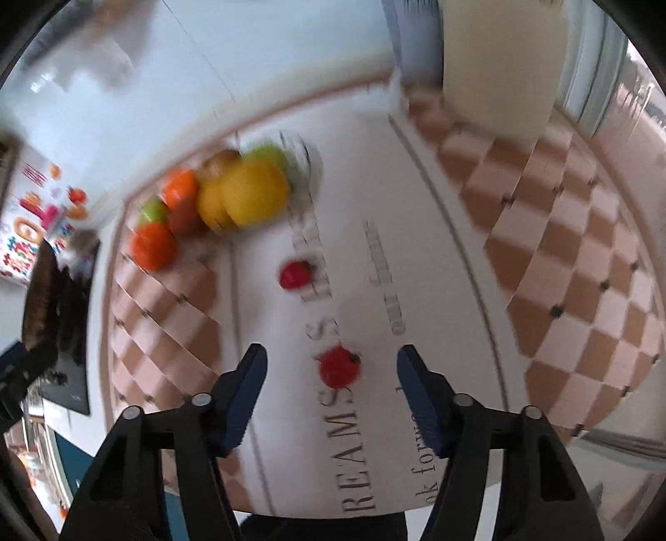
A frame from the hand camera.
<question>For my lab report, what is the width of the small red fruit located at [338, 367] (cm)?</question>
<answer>about 3.0 cm</answer>
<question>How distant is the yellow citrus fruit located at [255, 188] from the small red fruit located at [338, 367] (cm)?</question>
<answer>about 15.6 cm</answer>
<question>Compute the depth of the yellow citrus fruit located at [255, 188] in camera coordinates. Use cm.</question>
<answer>about 19.5 cm</answer>
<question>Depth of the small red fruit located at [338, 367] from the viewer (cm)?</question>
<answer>about 18.5 cm</answer>
